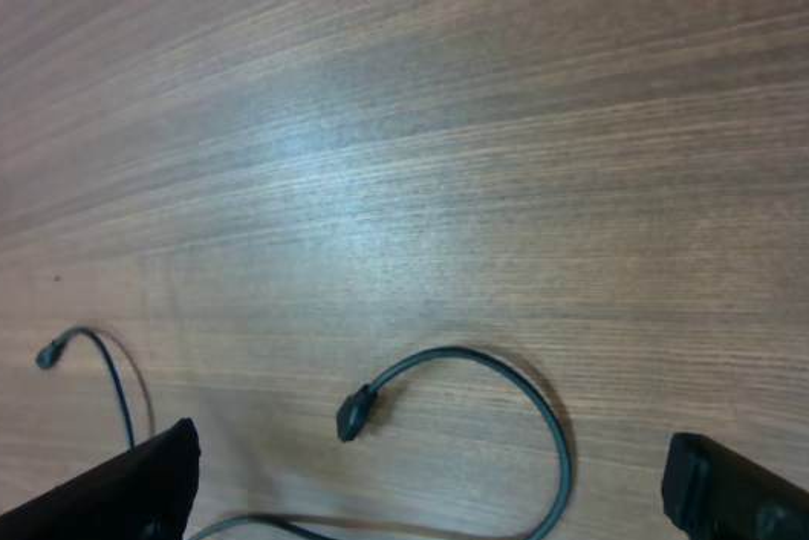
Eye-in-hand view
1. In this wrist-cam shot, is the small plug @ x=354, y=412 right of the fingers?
nope
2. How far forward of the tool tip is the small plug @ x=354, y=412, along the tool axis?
The small plug @ x=354, y=412: 6.5 inches.
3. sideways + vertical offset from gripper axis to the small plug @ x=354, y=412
Move 2.0 inches left and 5.0 inches down.
